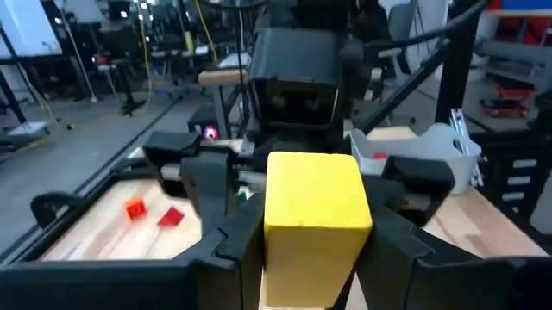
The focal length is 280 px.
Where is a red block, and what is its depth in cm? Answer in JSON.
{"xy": [173, 216], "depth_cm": 48.4}
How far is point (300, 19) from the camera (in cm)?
18.0
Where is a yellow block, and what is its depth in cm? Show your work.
Pixel: (316, 210)
Endpoints: (265, 229), (370, 229)
Span in the image = 370 - 265 = 105 px
Actual span ~ 2.9 cm
Distance = focal length * actual span / span in the image = 280 * 2.9 / 105 = 7.7 cm
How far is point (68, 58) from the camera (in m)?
4.53
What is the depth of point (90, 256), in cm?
42.6
